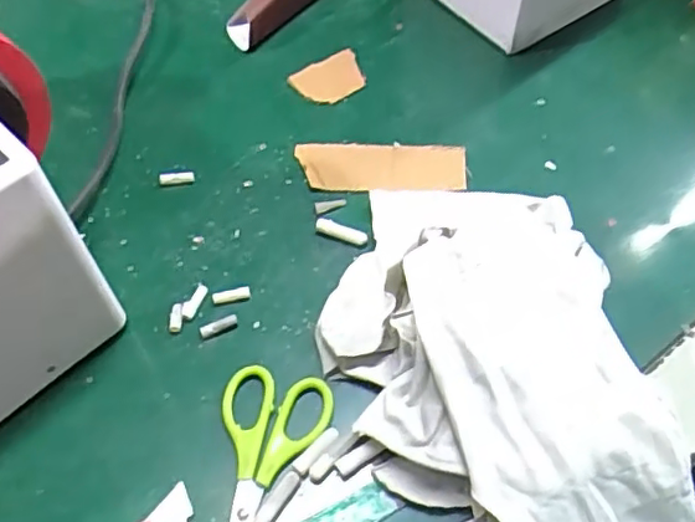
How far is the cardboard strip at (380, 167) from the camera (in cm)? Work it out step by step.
Edges: (299, 165), (466, 165)
True size ≈ 11.3 cm
Size in pixels = 466 − 299 = 167 px
Focal length ≈ 730 px
Distance = focal length × true size / size in pixels = 730 × 11.3 / 167 = 49.4 cm
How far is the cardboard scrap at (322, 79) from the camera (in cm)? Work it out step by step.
Edges: (290, 85), (356, 56)
True size ≈ 5.4 cm
Size in pixels = √((356 − 290)² + (85 − 56)²) = 72 px
Distance = focal length × true size / size in pixels = 730 × 5.4 / 72 = 54.8 cm
